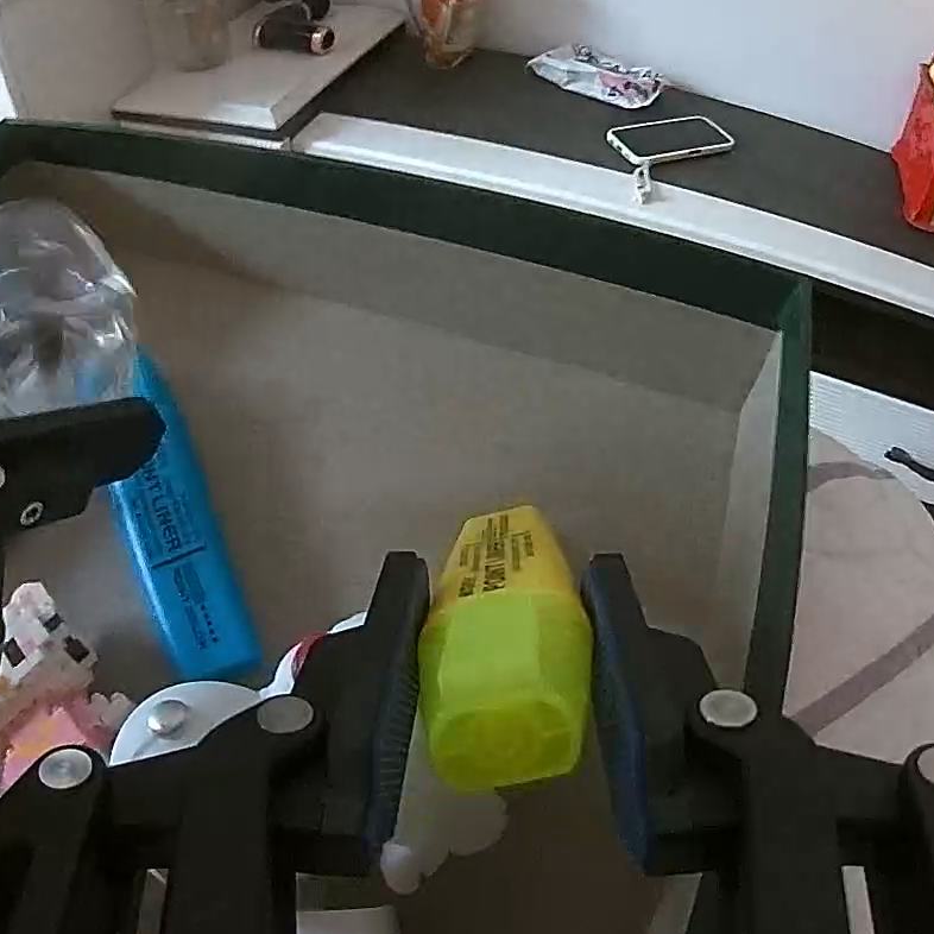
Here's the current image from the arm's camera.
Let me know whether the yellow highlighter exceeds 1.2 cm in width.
Yes.
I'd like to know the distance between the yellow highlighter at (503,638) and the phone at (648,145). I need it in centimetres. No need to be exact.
87 cm.
